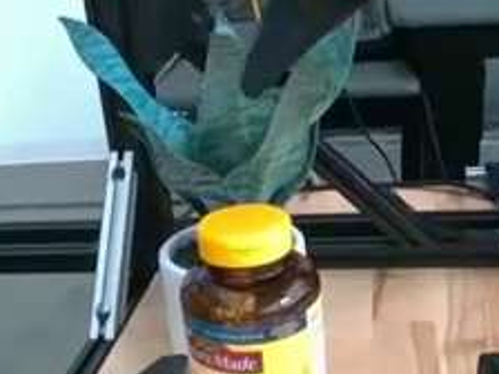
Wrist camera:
object width the yellow cap: 44 mm
the yellow cap distance from lens: 336 mm
